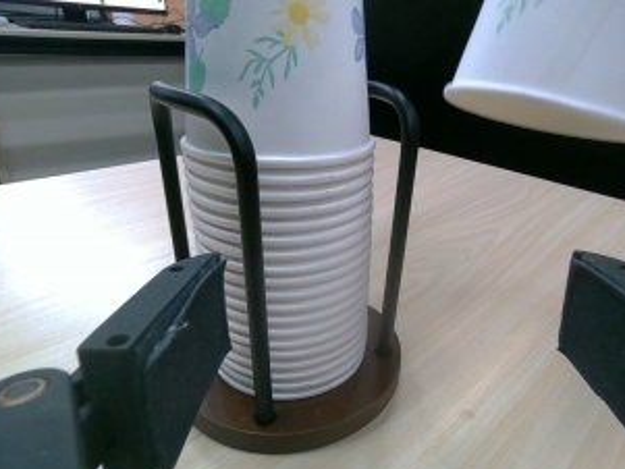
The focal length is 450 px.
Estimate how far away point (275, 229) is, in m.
0.15
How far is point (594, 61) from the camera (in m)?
0.13
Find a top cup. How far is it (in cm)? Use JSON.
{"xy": [275, 52], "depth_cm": 13.2}
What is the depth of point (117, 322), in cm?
6.4
